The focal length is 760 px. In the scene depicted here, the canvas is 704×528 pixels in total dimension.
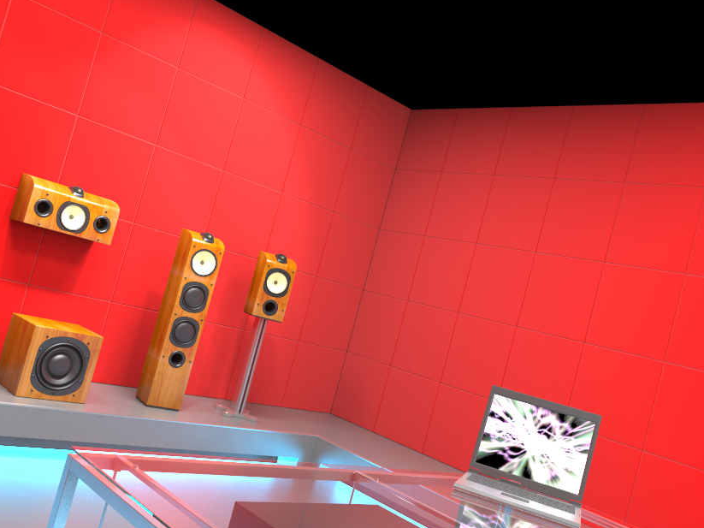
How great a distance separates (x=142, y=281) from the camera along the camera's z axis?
4.76 metres

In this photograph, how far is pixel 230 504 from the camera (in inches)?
54.7

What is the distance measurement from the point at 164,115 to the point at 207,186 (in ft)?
1.74

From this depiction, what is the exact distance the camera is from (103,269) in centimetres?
459

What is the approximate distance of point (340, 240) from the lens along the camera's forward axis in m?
5.77

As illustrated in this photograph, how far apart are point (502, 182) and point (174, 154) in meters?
2.21

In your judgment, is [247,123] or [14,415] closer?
[14,415]

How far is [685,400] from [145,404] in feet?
9.77

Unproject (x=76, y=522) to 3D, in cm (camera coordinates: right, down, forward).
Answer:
(-108, 102, 300)

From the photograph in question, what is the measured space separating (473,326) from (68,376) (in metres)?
2.59

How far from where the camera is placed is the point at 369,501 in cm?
168

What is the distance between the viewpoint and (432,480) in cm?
209

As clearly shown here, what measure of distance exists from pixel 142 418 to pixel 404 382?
2076mm

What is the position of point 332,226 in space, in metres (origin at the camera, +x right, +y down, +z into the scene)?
(-0.15, -0.28, 5.71)

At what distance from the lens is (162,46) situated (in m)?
4.65

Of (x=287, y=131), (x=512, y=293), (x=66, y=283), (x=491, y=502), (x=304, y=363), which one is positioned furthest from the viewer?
(x=304, y=363)

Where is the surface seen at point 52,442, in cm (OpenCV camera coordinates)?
(-154, 92, 392)

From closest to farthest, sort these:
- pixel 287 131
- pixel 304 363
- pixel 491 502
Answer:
1. pixel 491 502
2. pixel 287 131
3. pixel 304 363

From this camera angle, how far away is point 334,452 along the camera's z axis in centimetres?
467

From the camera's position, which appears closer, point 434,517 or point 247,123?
point 434,517

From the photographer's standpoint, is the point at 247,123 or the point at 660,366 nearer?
the point at 660,366

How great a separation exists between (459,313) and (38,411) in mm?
2780

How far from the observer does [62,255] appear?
4.42 meters
